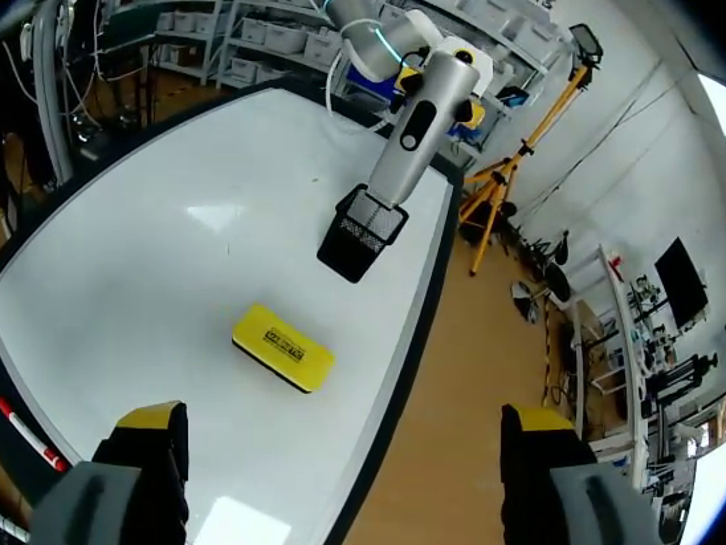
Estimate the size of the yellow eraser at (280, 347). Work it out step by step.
True span ≈ 10.7 cm
Opposite edges: (241, 320), (325, 378)
Span in the image = √((325 - 241)² + (378 - 320)²) = 102 px
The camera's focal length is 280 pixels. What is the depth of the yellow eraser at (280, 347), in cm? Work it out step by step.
Distance from the camera = focal length × true span / span in the image = 280 × 10.7 / 102 = 29.4 cm
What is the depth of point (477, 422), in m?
1.225
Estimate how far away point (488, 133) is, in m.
1.783
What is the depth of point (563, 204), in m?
1.896
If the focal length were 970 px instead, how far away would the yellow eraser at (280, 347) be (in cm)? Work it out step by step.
Distance from the camera = focal length × true span / span in the image = 970 × 10.7 / 102 = 101.8 cm
